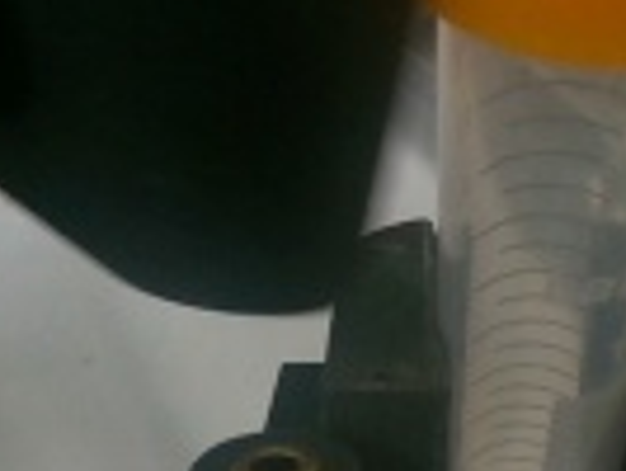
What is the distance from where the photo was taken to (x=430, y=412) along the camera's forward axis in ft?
0.21

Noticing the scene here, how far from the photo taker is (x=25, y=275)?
11.84 inches

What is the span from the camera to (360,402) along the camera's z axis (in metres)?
0.07

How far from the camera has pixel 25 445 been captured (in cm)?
25.7

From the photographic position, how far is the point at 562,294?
0.188ft

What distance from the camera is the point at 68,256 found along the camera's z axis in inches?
11.94

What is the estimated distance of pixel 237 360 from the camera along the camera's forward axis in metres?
0.26
